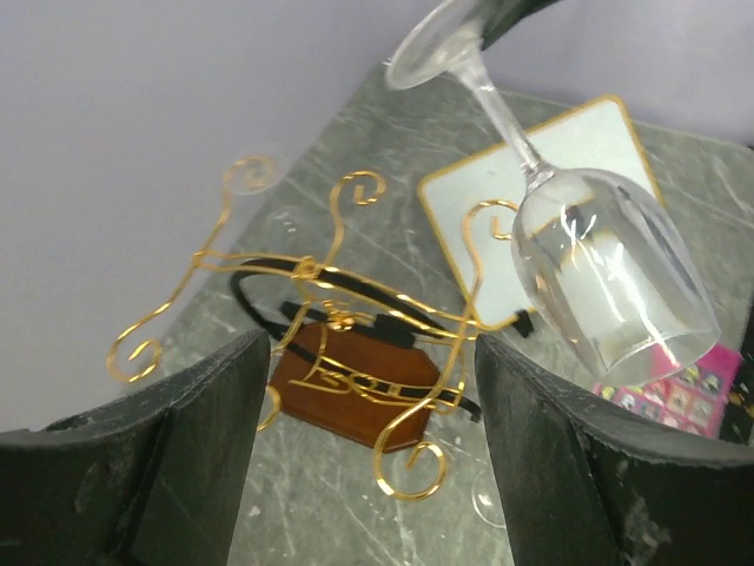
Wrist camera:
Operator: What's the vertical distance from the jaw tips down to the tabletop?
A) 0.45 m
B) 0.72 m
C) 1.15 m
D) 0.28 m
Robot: A) 0.45 m
